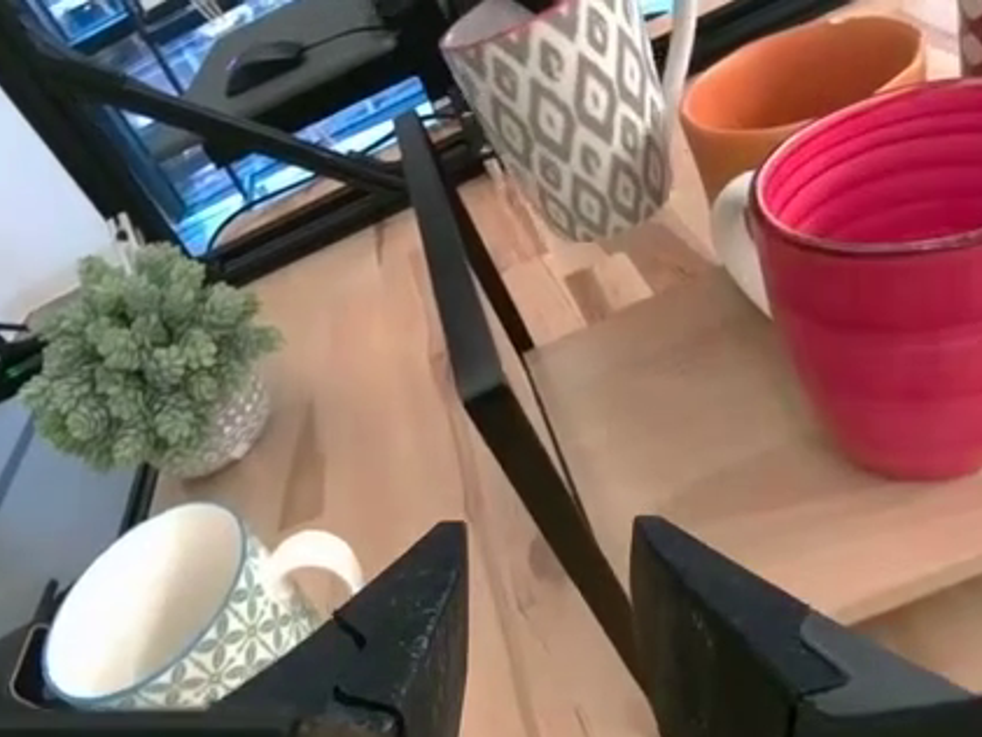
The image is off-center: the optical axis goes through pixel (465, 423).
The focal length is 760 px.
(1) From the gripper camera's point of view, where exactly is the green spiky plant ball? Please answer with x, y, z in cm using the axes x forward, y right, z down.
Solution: [42.9, -17.9, -4.6]
